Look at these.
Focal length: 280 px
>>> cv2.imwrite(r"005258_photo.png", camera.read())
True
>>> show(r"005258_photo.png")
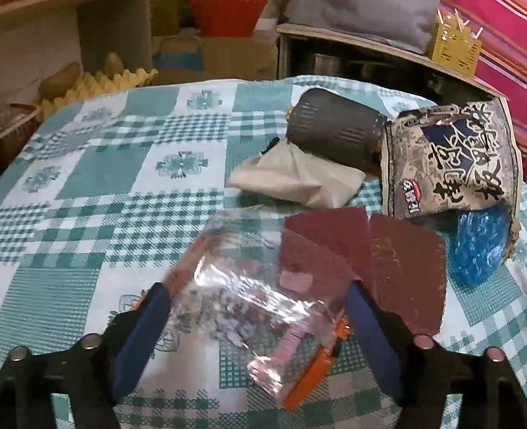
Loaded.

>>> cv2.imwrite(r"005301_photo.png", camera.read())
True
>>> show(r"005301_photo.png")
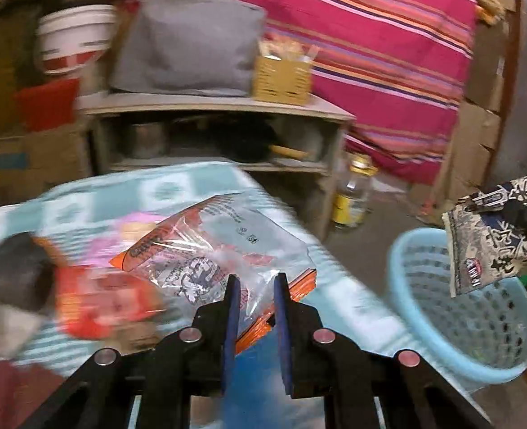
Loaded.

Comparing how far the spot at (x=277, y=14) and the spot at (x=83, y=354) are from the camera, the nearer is the spot at (x=83, y=354).
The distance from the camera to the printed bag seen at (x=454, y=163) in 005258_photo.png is 16 centimetres.
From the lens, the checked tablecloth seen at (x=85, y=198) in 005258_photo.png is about 20 centimetres away.
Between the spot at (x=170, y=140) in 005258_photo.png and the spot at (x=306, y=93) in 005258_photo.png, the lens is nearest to the spot at (x=306, y=93) in 005258_photo.png.
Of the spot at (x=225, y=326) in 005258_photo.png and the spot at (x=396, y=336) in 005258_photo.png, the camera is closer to the spot at (x=396, y=336) in 005258_photo.png.
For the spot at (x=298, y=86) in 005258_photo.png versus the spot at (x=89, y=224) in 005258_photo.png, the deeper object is the spot at (x=298, y=86) in 005258_photo.png.
